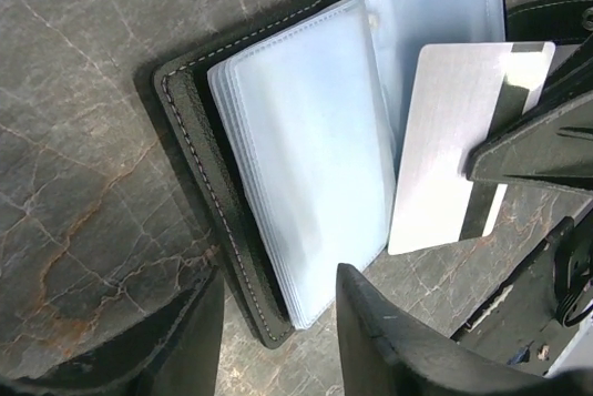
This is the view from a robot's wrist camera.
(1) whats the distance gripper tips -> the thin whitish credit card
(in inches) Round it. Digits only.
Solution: 4
